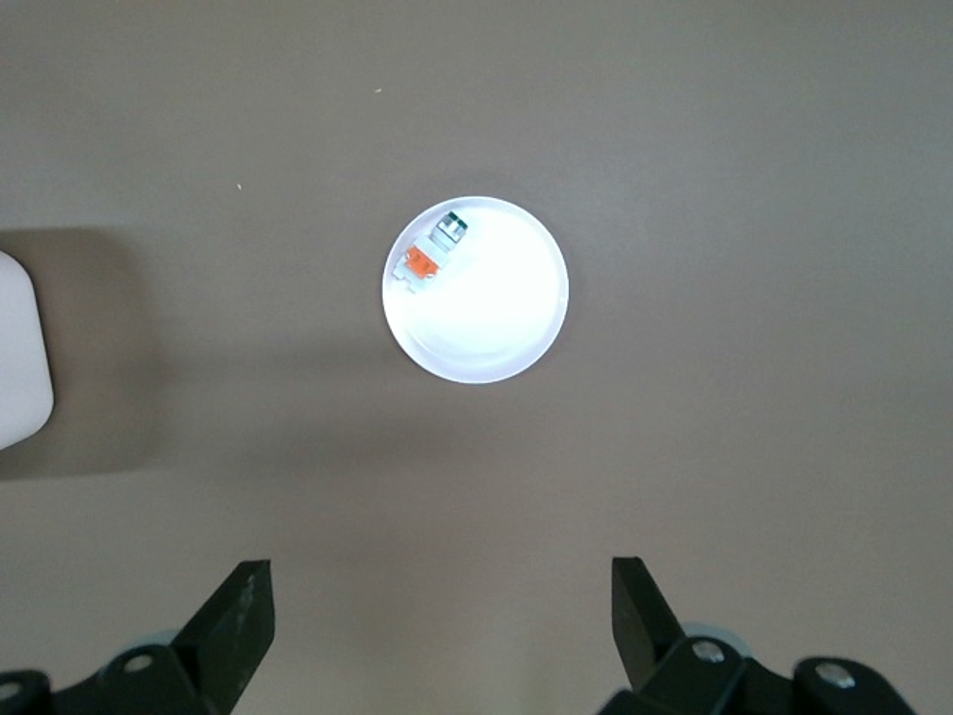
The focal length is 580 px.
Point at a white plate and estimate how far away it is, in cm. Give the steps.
Location: (487, 316)
Endpoints: (383, 289), (568, 289)
Size in the image = 568 - 383 = 185 px
Real size: about 18.4 cm
Distance from the camera = focal length * real size / size in the image = 580 * 18.4 / 185 = 57.7 cm
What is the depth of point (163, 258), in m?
0.582
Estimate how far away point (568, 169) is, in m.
0.572
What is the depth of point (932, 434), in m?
0.615
